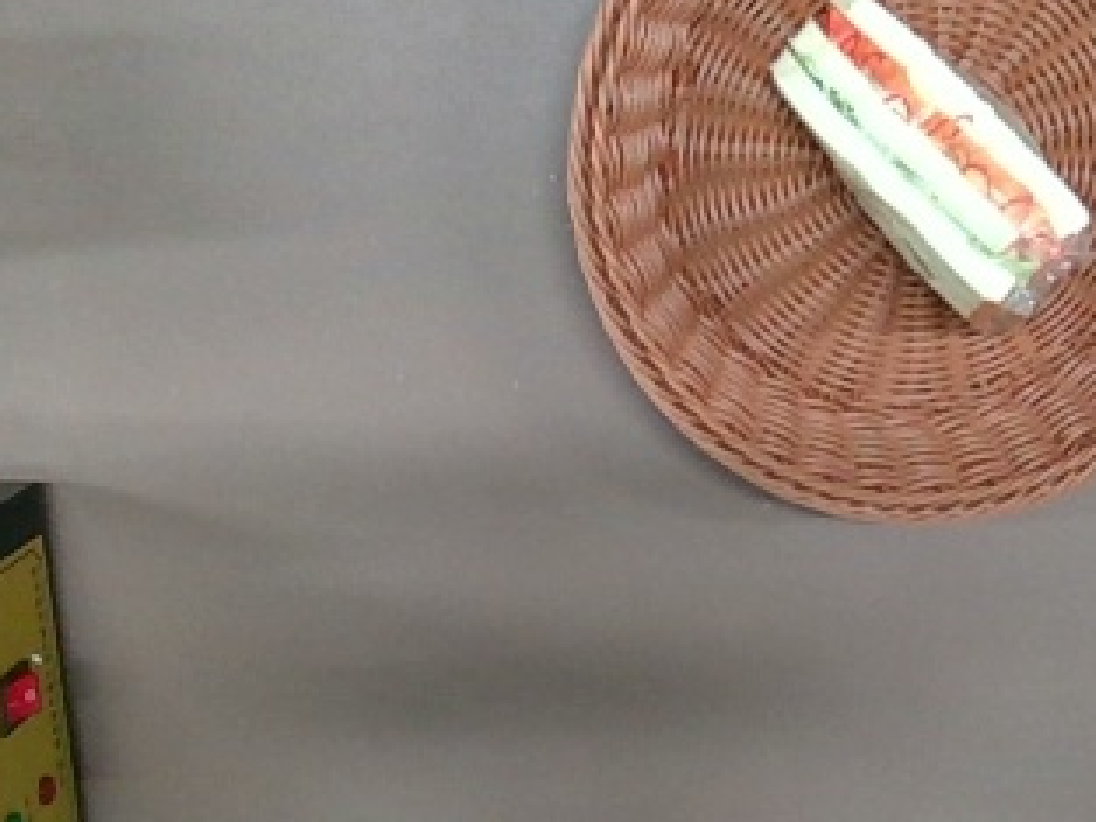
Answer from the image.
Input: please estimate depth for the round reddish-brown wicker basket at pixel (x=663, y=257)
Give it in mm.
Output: Approximately 578 mm.
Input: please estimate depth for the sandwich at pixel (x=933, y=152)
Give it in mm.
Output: Approximately 499 mm.
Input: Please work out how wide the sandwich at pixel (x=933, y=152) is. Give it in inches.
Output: roughly 2.3 in
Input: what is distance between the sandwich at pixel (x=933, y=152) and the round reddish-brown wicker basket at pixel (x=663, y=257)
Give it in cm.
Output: Just about 12.7 cm.
